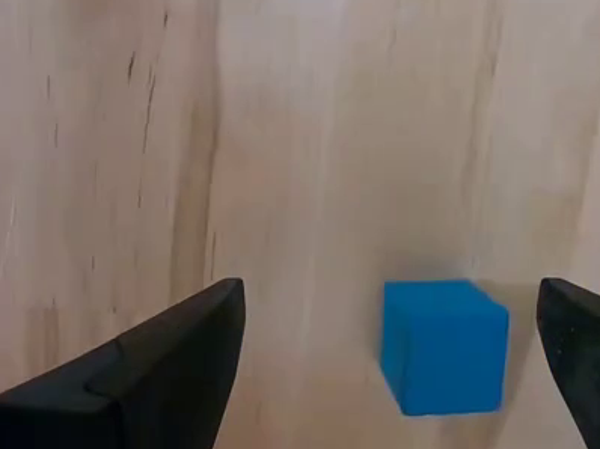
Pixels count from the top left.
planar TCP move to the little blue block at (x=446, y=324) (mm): right: 16, down: 17
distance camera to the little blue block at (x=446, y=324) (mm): 133
